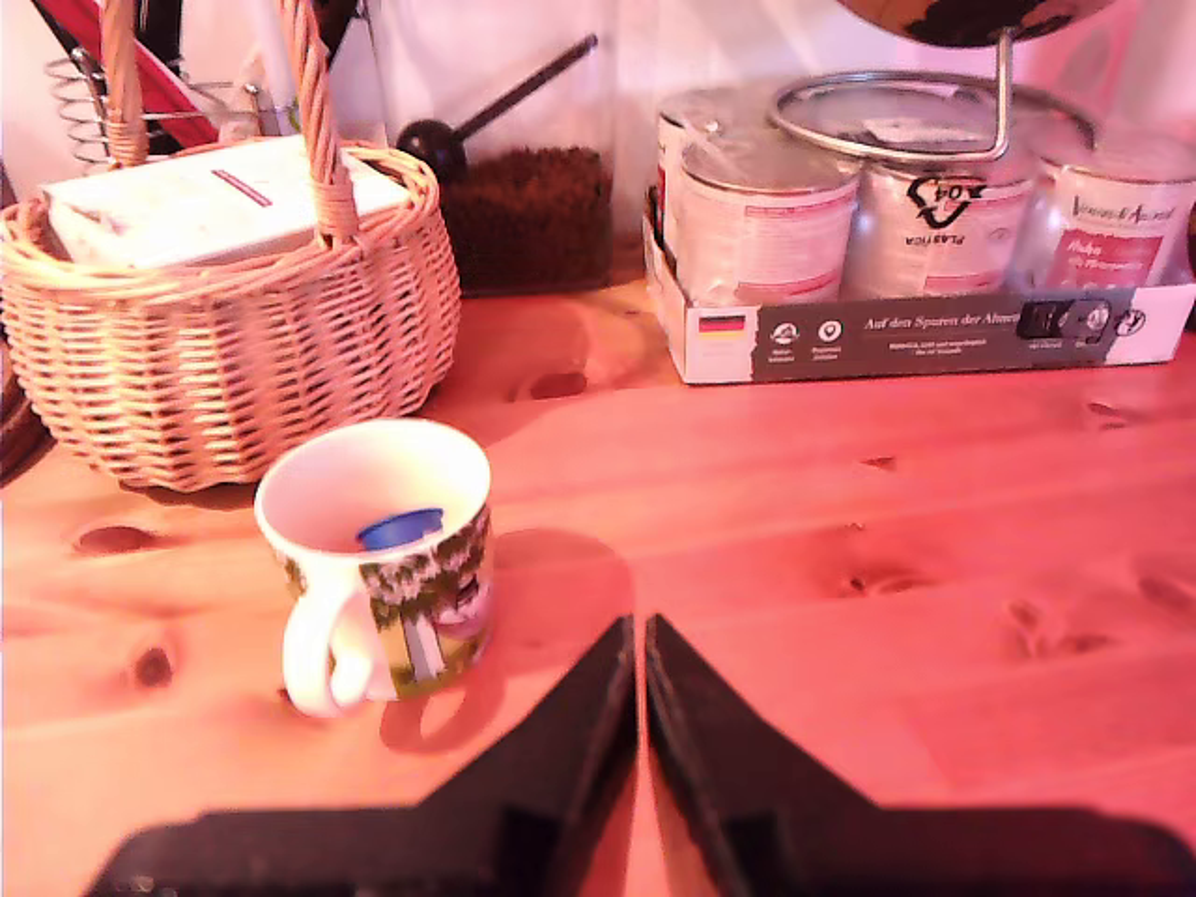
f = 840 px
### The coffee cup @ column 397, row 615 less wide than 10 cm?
Yes

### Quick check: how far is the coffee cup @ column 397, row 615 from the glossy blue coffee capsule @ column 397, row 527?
Best guess: 5 cm.

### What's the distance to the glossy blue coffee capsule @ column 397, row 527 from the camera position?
I'd say 34 cm.

